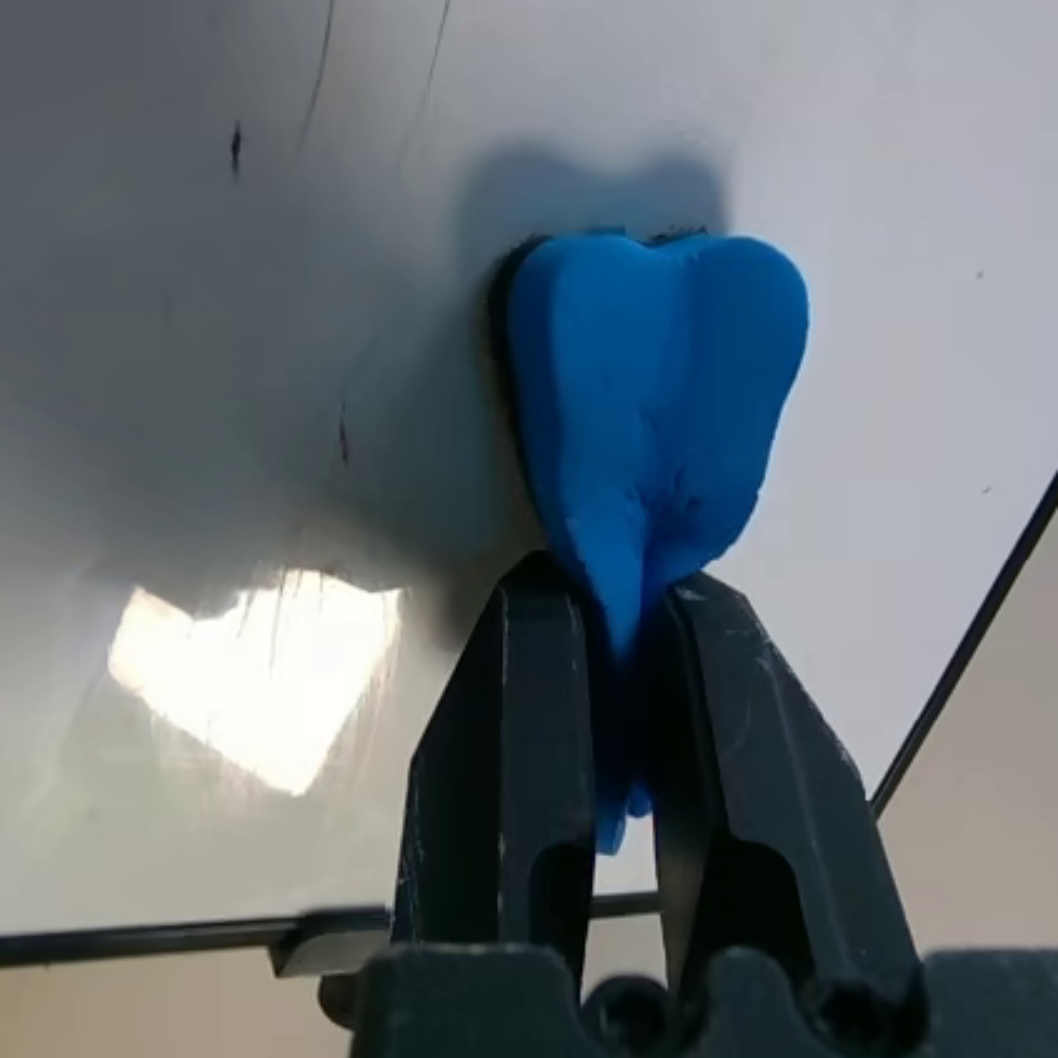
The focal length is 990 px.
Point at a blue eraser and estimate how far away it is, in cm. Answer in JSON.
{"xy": [656, 368], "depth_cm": 11.1}
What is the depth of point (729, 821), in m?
0.083
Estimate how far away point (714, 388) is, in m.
0.113
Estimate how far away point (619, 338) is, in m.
0.109
